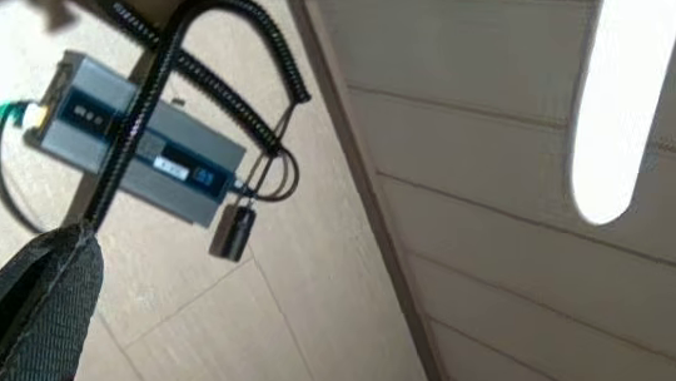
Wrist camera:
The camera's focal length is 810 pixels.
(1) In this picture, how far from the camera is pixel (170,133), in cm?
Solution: 90.7cm.
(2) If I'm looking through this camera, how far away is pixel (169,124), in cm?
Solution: 90.3cm.
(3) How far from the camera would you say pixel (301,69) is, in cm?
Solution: 103.5cm.
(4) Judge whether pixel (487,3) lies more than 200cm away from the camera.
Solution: No.
